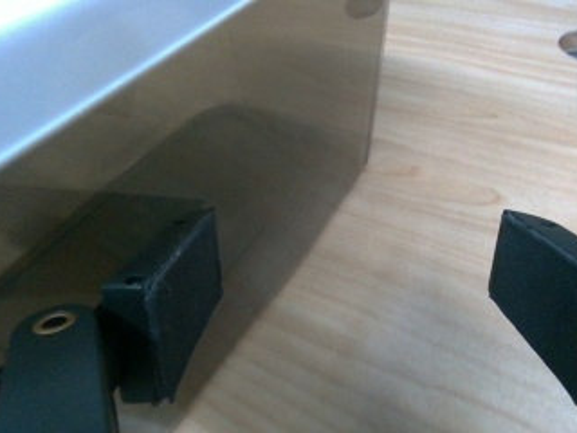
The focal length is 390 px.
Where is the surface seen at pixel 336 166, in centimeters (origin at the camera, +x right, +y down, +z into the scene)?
(2.3, -2.3, 18.3)

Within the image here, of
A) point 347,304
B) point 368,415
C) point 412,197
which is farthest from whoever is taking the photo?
point 412,197

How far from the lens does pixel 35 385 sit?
0.173 ft

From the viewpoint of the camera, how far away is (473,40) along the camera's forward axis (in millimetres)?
276

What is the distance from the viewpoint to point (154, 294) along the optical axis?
0.067 meters

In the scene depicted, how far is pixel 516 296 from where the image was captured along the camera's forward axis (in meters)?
0.089

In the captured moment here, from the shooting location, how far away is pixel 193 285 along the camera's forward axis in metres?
0.083

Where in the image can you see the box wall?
[161, 116]

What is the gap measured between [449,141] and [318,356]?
13.9 cm

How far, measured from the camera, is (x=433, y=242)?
171 mm

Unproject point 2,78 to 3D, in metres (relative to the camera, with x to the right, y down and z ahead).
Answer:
(-0.046, -0.022, 0.067)

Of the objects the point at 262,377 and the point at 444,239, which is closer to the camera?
the point at 262,377

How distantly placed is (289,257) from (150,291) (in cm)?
11.5

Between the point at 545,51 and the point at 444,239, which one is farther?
the point at 545,51

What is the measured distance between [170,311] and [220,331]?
93 mm

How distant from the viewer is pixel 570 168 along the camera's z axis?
0.186 meters

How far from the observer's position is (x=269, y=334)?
157 millimetres

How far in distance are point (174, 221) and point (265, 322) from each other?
8.1 cm
